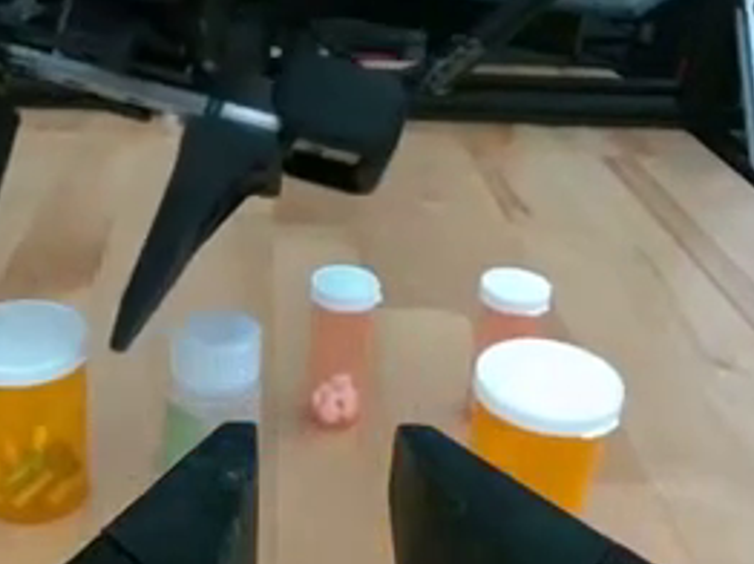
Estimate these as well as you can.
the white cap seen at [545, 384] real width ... 4.4 centimetres
